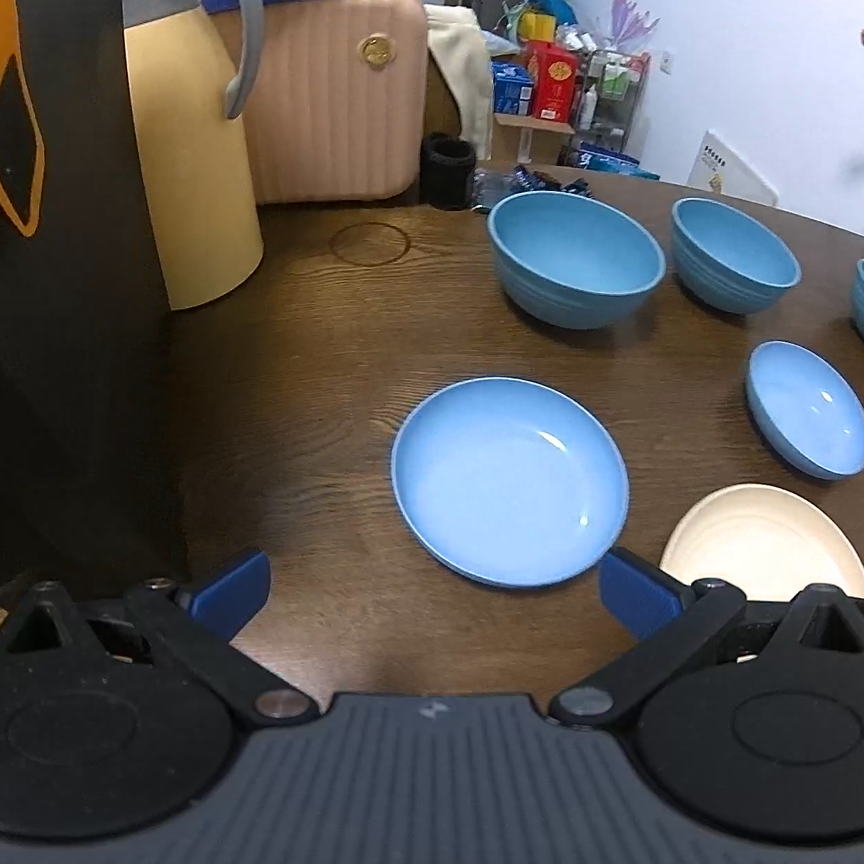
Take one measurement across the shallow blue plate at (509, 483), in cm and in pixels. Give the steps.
Real size ≈ 14.8 cm
Edges: (392, 482), (627, 482)
Size in the image = 627 - 392 = 235 px
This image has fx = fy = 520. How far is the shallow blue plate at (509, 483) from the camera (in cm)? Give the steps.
Depth = focal length × real size / size in the image = 520 × 14.8 / 235 = 32.7 cm
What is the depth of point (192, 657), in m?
0.068
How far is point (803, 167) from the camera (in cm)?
98.5
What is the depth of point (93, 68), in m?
0.177
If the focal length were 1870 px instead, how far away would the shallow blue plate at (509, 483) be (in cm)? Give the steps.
Depth = focal length × real size / size in the image = 1870 × 14.8 / 235 = 117.8 cm
